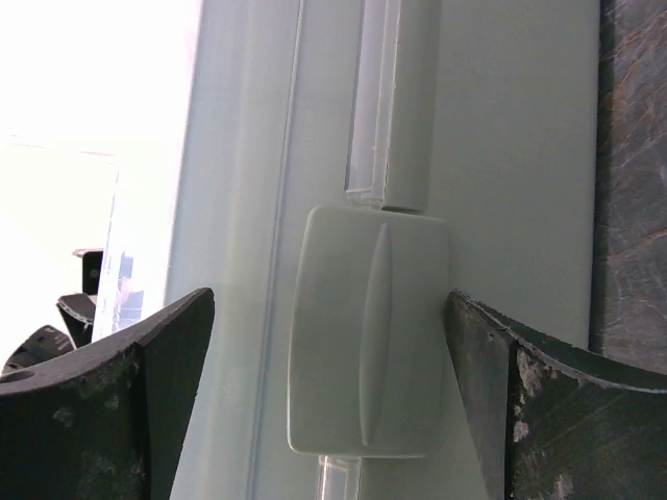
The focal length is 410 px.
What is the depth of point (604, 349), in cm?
17.8
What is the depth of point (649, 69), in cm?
17.1
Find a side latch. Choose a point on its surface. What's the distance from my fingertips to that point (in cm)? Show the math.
Where the fingertips would meet: at (325, 299), depth ≈ 14.9 cm
Side latch: at (371, 327), depth ≈ 14.7 cm
Ahead = object depth − fingertip depth = 14.7 − 14.9 = -0.2 cm
Right of the fingertips ≈ 1.6 cm
Down from the fingertips ≈ 1.0 cm
Straight-line distance = √(ahead² + right² + down²) = √((-0.2)² + 1.6² + 1.0²) = 1.9 cm
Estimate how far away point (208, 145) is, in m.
0.177
